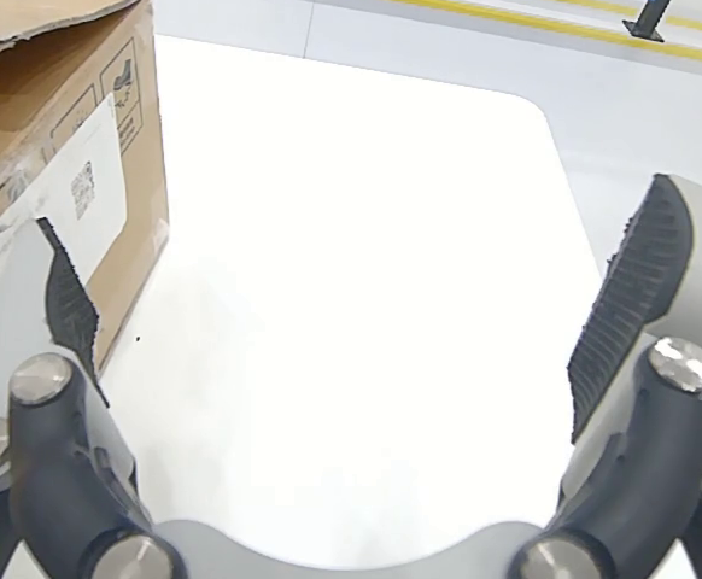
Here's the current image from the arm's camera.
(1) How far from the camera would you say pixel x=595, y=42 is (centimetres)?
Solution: 204.6
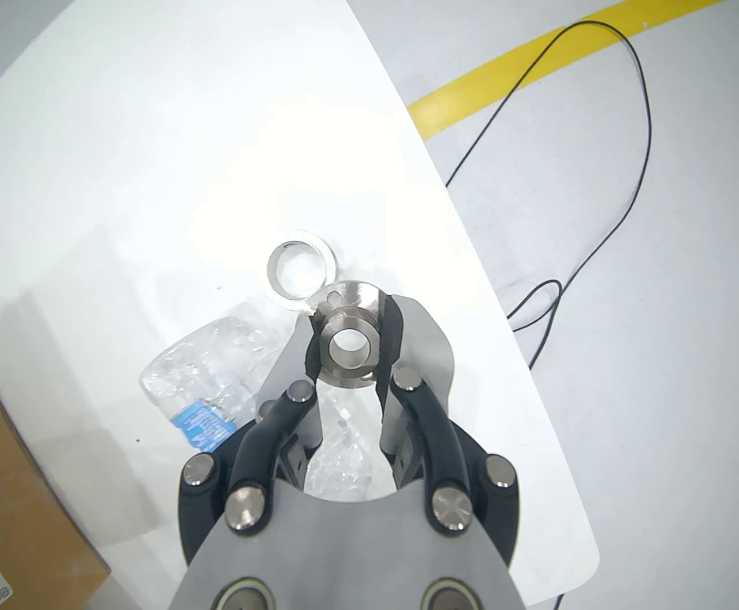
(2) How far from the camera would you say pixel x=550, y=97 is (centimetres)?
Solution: 66.3
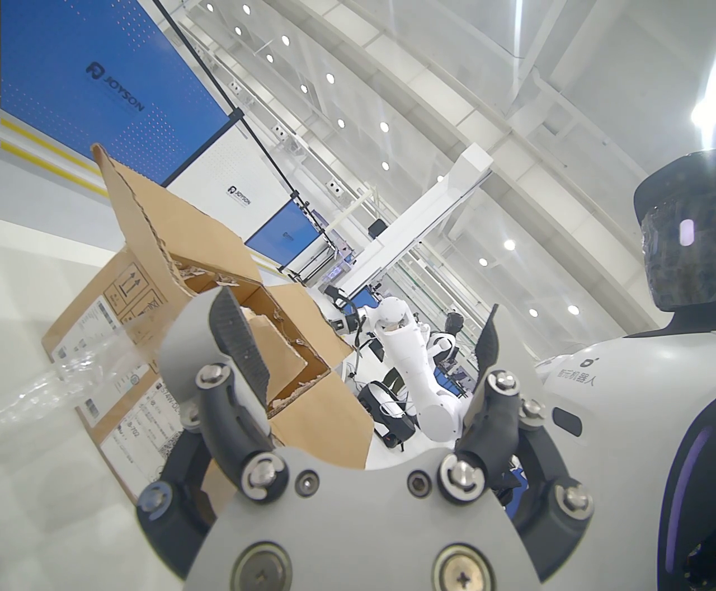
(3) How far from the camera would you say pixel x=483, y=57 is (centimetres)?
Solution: 401.1
